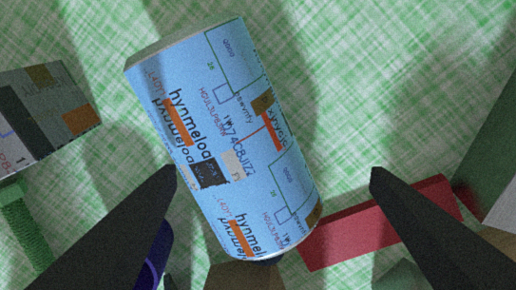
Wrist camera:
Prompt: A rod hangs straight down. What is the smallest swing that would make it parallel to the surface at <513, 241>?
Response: Around 0 deg.

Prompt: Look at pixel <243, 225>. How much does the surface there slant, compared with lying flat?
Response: Around 7 deg.

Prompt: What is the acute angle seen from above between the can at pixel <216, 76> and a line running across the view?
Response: Around 66 deg.

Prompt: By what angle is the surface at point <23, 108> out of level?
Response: Around 90 deg.

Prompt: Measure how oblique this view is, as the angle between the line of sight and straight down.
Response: Around 22 deg.

